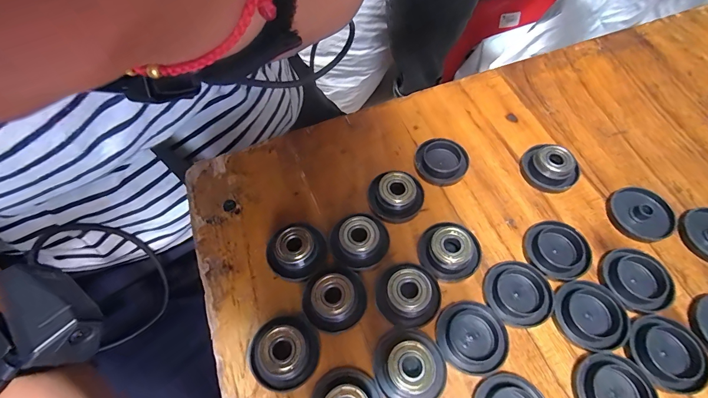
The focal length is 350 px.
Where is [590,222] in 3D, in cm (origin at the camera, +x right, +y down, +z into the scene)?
(13.4, 1.3, 19.9)

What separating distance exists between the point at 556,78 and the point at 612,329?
0.18 meters

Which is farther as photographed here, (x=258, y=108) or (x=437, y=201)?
(x=258, y=108)

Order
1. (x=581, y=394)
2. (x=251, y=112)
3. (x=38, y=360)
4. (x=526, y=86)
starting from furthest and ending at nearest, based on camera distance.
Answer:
(x=251, y=112) > (x=526, y=86) > (x=38, y=360) > (x=581, y=394)

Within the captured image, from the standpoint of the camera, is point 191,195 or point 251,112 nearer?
point 191,195

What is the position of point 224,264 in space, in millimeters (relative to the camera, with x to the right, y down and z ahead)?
(-71, 36, 193)

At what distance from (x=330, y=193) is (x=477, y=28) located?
2.348 feet

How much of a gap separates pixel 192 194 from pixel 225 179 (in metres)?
0.02

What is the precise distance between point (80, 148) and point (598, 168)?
1.004 ft

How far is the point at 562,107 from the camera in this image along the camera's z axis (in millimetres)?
244

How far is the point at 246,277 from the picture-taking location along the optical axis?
189 mm

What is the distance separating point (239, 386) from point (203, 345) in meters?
0.21

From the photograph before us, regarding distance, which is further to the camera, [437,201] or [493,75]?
[493,75]

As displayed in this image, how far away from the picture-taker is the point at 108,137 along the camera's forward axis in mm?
203

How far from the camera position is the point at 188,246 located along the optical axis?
1.135 ft

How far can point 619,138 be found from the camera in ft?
0.75

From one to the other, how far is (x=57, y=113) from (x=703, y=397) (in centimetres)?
33.1

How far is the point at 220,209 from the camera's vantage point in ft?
0.69

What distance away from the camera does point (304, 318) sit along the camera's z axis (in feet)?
0.57

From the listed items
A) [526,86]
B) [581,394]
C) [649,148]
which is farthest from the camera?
[526,86]

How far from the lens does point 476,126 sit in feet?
0.78

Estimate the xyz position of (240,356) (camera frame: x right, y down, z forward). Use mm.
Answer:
(-55, 76, 170)

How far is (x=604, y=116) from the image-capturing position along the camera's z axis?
239mm
